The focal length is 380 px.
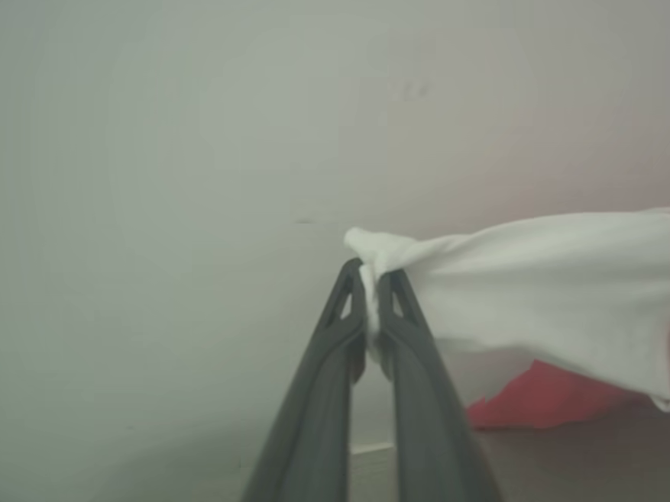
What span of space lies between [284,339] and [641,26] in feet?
1.349

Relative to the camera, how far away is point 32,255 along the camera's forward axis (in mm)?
382

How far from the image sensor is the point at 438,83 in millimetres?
273

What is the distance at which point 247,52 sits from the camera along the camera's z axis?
280 millimetres

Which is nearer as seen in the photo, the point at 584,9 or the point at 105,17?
the point at 584,9

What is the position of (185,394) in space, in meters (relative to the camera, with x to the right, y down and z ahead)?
(-0.170, 0.165, 0.456)

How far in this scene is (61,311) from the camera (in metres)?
0.412

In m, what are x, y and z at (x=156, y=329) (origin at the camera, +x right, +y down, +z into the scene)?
(-0.183, 0.081, 0.413)

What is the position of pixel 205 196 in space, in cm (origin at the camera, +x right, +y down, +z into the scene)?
(-11.0, -4.7, 33.6)

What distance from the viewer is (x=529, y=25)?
0.248m

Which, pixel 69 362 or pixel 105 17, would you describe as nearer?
pixel 105 17

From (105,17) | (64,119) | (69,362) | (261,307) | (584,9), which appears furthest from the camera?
(69,362)

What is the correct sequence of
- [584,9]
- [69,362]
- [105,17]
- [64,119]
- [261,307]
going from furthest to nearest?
[69,362]
[261,307]
[64,119]
[105,17]
[584,9]

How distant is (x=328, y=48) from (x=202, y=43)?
9.2 cm

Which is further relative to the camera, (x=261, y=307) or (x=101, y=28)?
(x=261, y=307)

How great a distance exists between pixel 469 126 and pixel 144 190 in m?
0.276

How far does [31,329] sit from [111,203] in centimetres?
19.4

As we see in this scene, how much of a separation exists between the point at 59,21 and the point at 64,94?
0.052m

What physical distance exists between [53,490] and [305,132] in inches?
23.20

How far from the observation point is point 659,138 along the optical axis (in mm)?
269

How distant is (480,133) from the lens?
11.27 inches

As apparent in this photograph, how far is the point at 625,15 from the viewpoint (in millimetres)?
236

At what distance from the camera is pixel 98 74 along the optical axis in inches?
11.75
